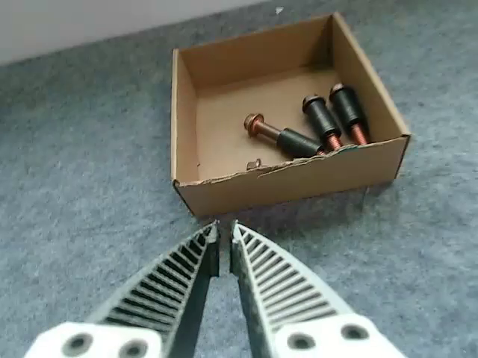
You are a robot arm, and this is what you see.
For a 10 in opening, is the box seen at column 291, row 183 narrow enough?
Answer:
Yes.
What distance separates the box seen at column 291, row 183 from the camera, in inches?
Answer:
9.0
